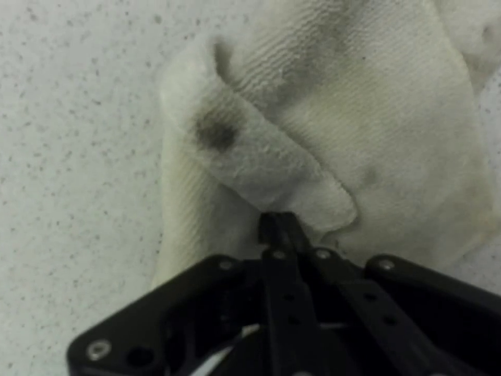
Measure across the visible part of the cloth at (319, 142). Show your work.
Physical size: about 14.1 cm
Edge pixels: (163, 142), (482, 142)
Apparent size = 482 - 163 = 319 px
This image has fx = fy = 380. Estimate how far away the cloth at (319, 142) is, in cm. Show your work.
Distance = focal length * physical size / apparent size = 380 * 14.1 / 319 = 16.8 cm
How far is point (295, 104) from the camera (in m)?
0.156
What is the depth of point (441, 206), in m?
0.177
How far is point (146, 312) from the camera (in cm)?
9.9
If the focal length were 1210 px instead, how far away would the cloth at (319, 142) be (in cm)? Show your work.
Distance = focal length * physical size / apparent size = 1210 * 14.1 / 319 = 53.5 cm
